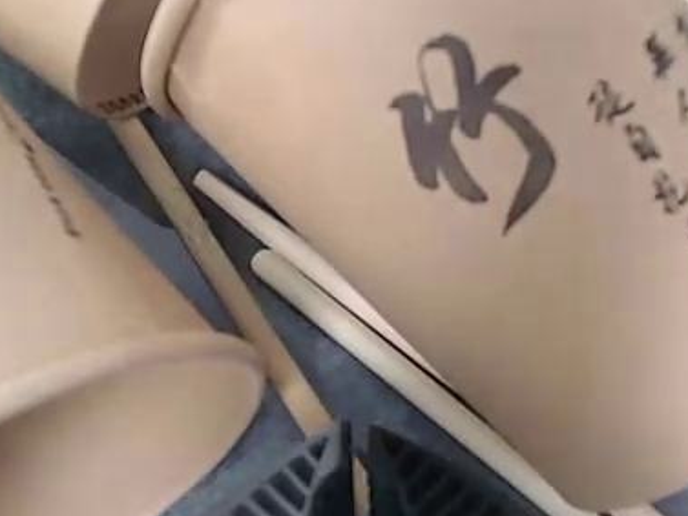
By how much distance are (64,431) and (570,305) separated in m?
0.080

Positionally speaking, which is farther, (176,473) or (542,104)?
(176,473)

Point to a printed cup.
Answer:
(513,185)

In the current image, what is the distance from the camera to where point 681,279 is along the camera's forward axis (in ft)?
0.293

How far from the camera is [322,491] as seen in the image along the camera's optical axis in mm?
114

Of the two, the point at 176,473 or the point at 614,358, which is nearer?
the point at 614,358

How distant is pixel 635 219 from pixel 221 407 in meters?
0.072

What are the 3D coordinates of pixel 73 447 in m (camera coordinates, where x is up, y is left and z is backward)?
(-0.029, 0.041, -0.129)

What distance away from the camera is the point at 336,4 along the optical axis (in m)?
0.085

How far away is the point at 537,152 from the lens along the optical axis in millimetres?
87

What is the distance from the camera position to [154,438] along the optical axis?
13.0cm

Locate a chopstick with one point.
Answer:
(212, 267)

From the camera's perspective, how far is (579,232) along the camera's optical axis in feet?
0.291

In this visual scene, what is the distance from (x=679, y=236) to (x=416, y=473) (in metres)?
0.052

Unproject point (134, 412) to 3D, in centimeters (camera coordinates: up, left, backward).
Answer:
(-2.4, 3.2, -12.9)

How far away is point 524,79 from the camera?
8.5 centimetres

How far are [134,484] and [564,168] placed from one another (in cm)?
8.3

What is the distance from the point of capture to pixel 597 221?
8.8 cm
